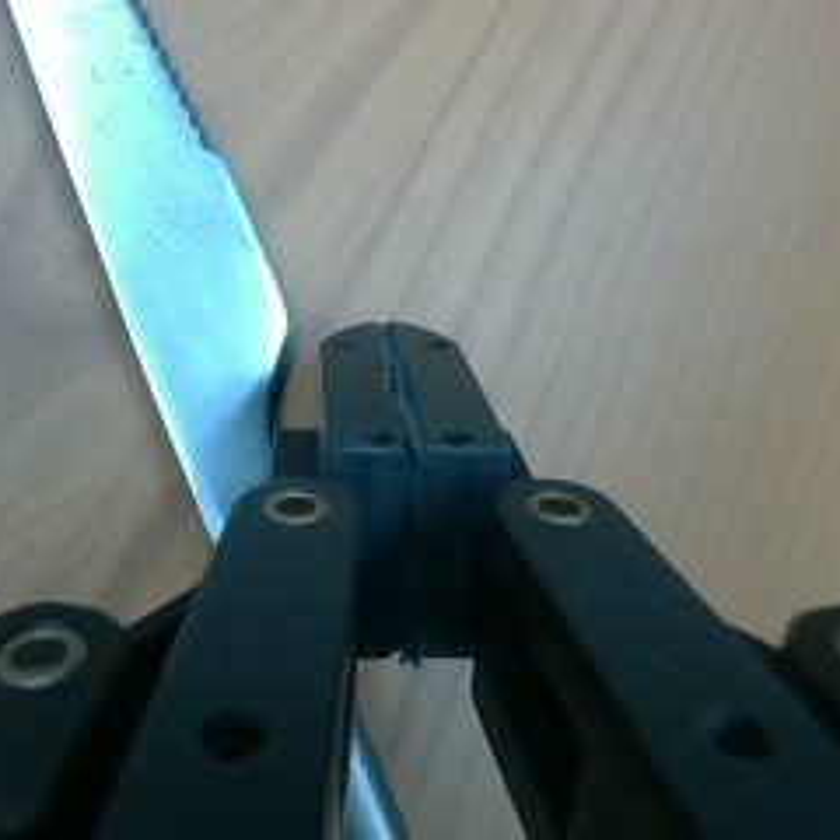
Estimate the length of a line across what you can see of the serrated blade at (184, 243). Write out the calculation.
Actual size ≈ 2.1 cm
Edges: (105, 273), (246, 221)
Apparent size = √((246 - 105)² + (273 - 221)²) = 150 px
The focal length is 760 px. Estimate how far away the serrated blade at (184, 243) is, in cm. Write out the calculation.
Distance from the camera = focal length · actual size / apparent size = 760 · 2.1 / 150 = 10.6 cm
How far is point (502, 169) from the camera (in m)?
0.12
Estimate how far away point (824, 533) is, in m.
0.13
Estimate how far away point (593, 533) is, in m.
0.07
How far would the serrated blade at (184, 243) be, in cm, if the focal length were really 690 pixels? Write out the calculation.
Distance from the camera = focal length · actual size / apparent size = 690 · 2.1 / 150 = 9.7 cm
